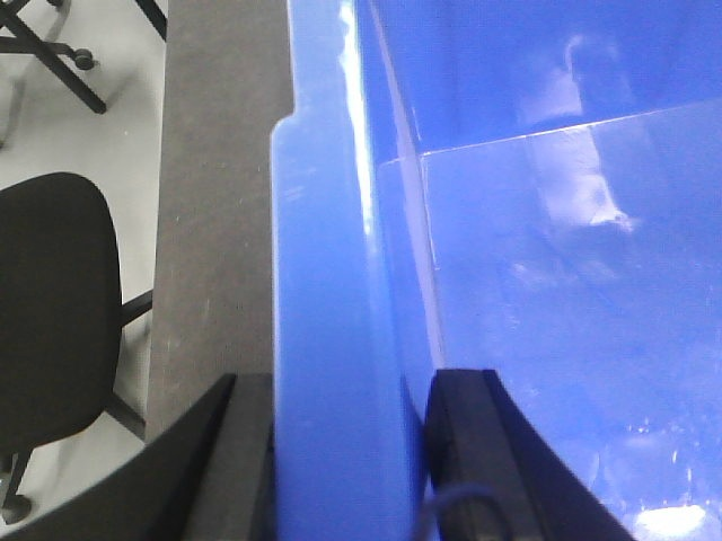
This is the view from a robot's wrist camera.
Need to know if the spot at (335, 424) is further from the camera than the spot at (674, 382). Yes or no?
no
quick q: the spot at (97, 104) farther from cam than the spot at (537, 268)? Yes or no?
yes
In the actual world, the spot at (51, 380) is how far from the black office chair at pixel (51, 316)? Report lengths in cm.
~11.3 centimeters
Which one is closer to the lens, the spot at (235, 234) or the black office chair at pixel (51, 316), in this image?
Going with the spot at (235, 234).
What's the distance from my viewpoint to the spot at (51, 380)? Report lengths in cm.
It's about 89.6 centimeters away.
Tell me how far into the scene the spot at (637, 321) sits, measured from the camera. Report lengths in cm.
About 26.4 centimeters from the camera.
